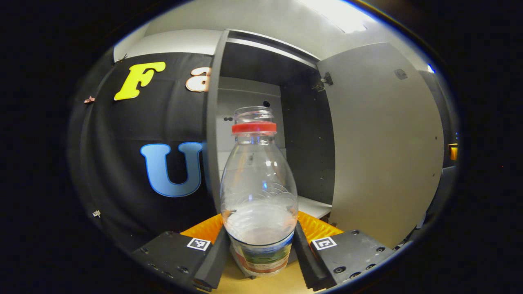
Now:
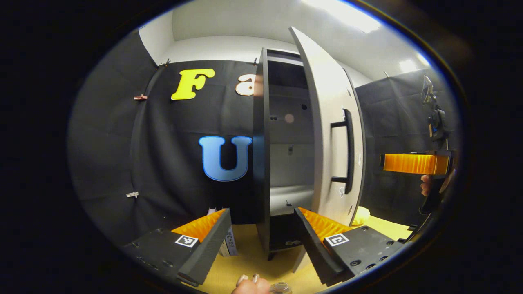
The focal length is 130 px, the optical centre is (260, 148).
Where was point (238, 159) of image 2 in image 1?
[189, 170]
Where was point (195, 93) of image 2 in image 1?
[139, 90]
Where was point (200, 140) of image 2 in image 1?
[142, 149]
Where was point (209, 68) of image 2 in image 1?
[161, 61]
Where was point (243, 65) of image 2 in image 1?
[200, 57]
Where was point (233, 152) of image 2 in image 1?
[181, 162]
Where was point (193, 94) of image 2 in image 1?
[136, 93]
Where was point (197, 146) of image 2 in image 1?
[140, 156]
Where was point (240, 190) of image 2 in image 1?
[196, 206]
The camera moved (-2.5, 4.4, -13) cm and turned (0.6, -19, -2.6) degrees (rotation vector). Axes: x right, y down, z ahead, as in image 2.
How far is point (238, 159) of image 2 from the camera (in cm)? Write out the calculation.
In image 1: (189, 170)
Lens distortion: too large to triangulate
Depth by eye ≈ 75.7 cm
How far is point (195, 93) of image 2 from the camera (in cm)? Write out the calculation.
In image 1: (139, 90)
Lens distortion: too large to triangulate
Depth by eye ≈ 73.1 cm
